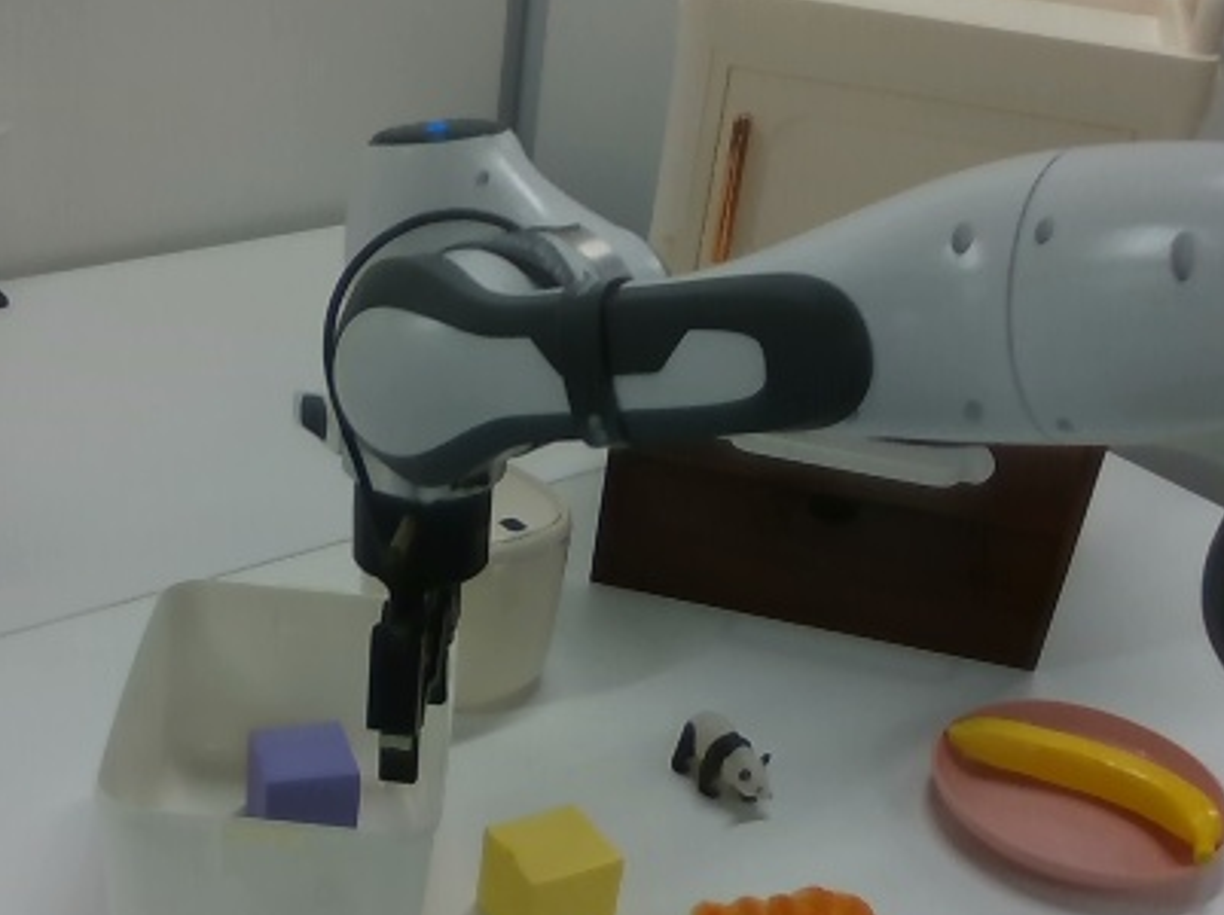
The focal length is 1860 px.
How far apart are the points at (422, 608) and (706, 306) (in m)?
0.316
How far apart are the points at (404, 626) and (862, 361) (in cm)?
34.5
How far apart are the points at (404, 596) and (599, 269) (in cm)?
22.1
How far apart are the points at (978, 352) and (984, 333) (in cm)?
0.7
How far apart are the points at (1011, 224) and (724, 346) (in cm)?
11.2
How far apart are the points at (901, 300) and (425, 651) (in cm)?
38.9
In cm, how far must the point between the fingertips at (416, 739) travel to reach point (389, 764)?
5.9
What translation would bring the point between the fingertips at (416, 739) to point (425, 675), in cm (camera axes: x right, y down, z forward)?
0.7, -3.7, -6.7
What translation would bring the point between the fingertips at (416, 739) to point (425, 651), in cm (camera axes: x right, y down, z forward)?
0.7, -5.0, -6.3
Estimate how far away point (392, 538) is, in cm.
96.8
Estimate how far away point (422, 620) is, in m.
0.984
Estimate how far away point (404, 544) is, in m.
0.967
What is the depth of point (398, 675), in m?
0.968
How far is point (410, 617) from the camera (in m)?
0.985
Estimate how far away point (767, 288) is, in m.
0.696
